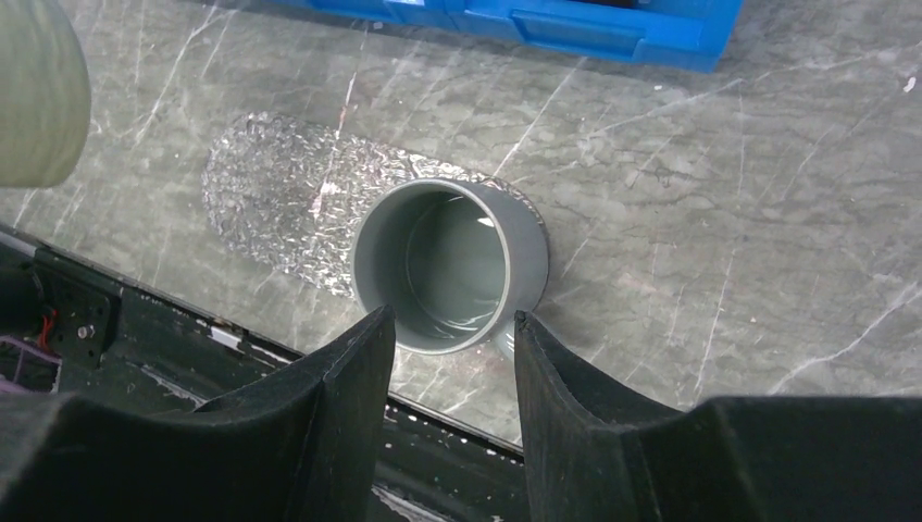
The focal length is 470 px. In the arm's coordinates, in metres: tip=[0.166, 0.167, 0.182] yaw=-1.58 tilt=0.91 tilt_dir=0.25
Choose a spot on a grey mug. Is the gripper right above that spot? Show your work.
Grey mug: at (450, 268)
Going straight down, the gripper lands at: (524, 292)
Offset right in the picture ≈ -0.062 m
Offset up in the picture ≈ 0.011 m
Picture right, in the arm's axes = (cos(yaw), sin(yaw)) = (cos(-1.58), sin(-1.58)) = (-0.009, -1.000)
Picture up, in the arm's axes = (-sin(yaw), cos(yaw)) = (1.000, -0.009)
Move = offset right × picture right + offset up × picture up = -0.062 × (-0.009, -1.000) + 0.011 × (1.000, -0.009) = (0.012, 0.062) m
New position = tip + move = (0.166, 0.167) + (0.012, 0.062) = (0.178, 0.229) m
Distance to move = √(0.012² + 0.062²) = 0.063 m
Lined up (within 0.02 m)? 0.063 ≥ 0.02, so no
